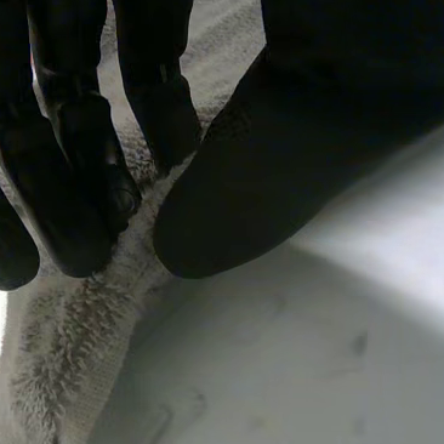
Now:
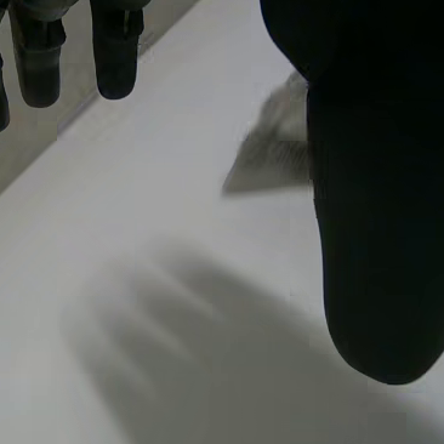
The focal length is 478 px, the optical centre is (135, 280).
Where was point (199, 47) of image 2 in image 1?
out of view
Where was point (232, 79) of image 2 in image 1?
out of view
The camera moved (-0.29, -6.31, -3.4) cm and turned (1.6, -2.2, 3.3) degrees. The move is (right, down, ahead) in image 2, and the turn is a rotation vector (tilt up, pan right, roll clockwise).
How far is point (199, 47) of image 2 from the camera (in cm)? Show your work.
Match in image 1: out of view, so can't triangulate
Estimated depth ≈ 52.2 cm
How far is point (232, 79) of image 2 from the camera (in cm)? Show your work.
Match in image 1: out of view, so can't triangulate
Estimated depth ≈ 40.3 cm
